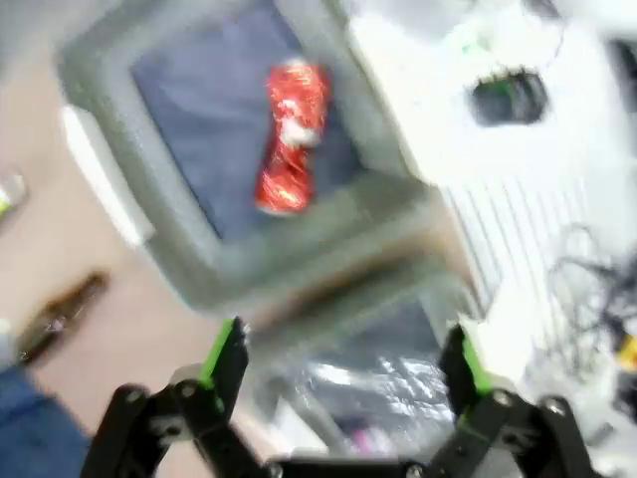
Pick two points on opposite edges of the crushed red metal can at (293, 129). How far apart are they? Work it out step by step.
Actual size ≈ 13.2 cm
Opposite edges: (284, 214), (301, 60)
Size in the image = √((301 − 284)² + (214 − 60)²) = 155 px
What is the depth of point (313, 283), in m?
0.375
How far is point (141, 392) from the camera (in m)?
0.092
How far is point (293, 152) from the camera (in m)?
0.294
